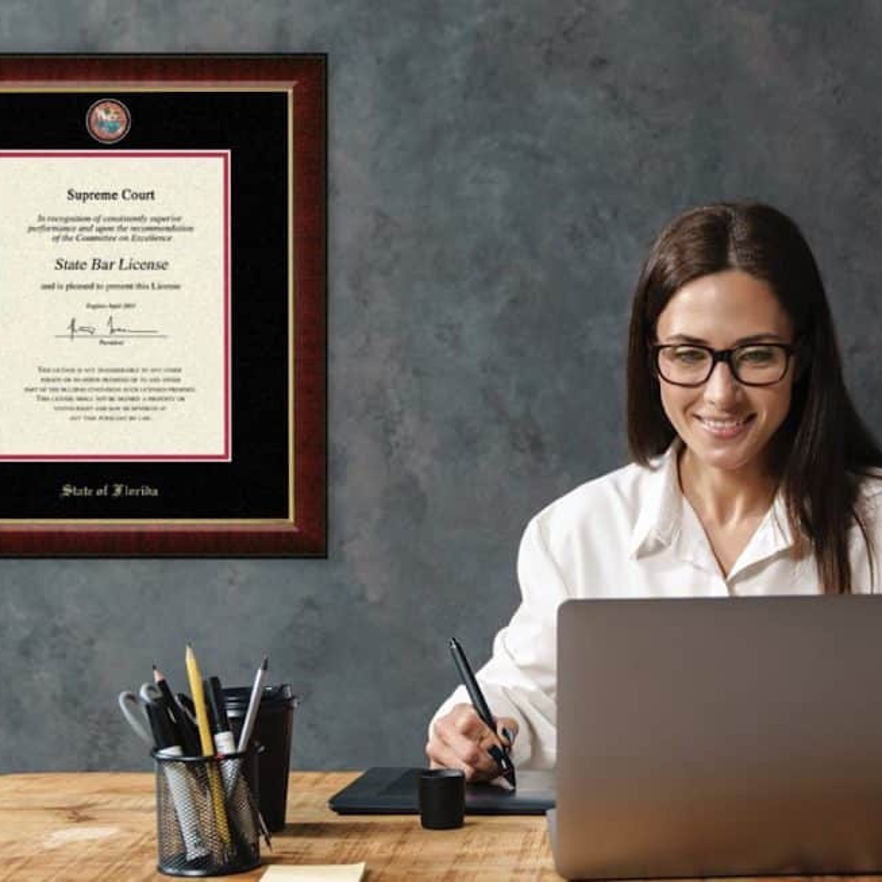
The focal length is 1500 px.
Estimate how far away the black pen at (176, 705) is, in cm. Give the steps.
Edges: (155, 666), (195, 754)
Real size across the line of sight: about 9.1 cm
Size in the image = sqrt((195 - 155)^2 + (754 - 666)^2) = 97 px
Distance = focal length * real size / size in the image = 1500 * 9.1 / 97 = 140.7 cm
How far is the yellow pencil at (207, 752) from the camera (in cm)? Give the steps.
Edges: (190, 646), (226, 845)
Real size across the line of sight: about 18.8 cm
Size in the image = sqrt((226 - 190)^2 + (845 - 646)^2) = 202 px
Distance = focal length * real size / size in the image = 1500 * 18.8 / 202 = 139.6 cm
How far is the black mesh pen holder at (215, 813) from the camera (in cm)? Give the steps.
Edges: (208, 756), (208, 877)
Real size across the line of sight: about 11.0 cm
Size in the image = 877 - 756 = 121 px
Distance = focal length * real size / size in the image = 1500 * 11.0 / 121 = 136.4 cm
